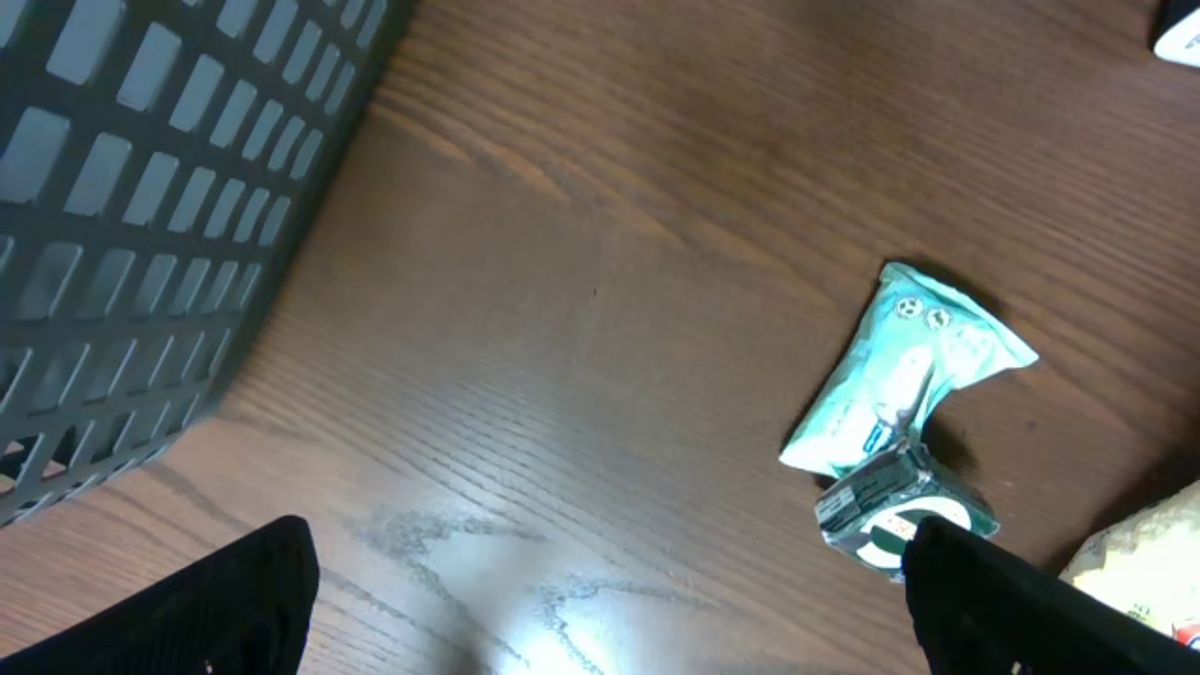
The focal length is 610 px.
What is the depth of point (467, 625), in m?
0.35
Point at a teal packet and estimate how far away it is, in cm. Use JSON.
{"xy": [930, 345], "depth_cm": 31.0}
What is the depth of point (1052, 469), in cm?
34.0
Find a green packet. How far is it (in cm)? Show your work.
Pixel: (902, 488)
Opposite edges: (832, 546), (961, 480)
Size in pixels = √((961 − 832)² + (546 − 480)²) = 145 px
Physical size ≈ 7.0 cm
Distance from the camera = focal length × physical size ÷ size in pixels = 610 × 7.0 ÷ 145 = 29.4 cm
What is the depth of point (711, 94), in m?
0.34
